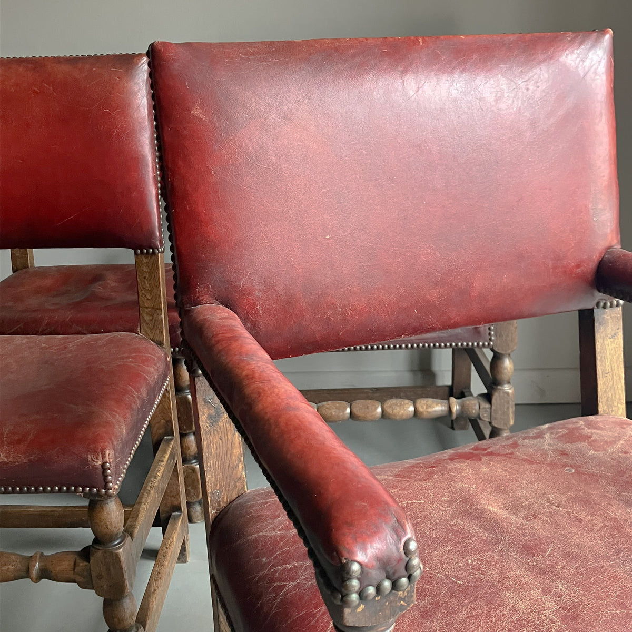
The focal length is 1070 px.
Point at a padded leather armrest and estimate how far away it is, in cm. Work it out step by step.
Pixel: (306, 461)
Endpoints: (195, 307), (405, 588)
Size in pixels = sqrt((405 - 195)^2 + (588 - 307)^2) = 351 px
Actual size ≈ 29.8 cm
Distance = focal length * actual size / size in pixels = 1070 * 29.8 / 351 = 90.8 cm
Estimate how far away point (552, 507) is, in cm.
116.0
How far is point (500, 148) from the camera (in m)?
1.294
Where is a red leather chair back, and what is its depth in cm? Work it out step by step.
Pixel: (387, 180)
Endpoints: (169, 189), (615, 174)
Size in pixels = sqrt((615 - 169)^2 + (189 - 174)^2) = 446 px
Actual size ≈ 53.0 cm
Distance = focal length * actual size / size in pixels = 1070 * 53.0 / 446 = 127.2 cm
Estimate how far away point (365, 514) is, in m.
0.855
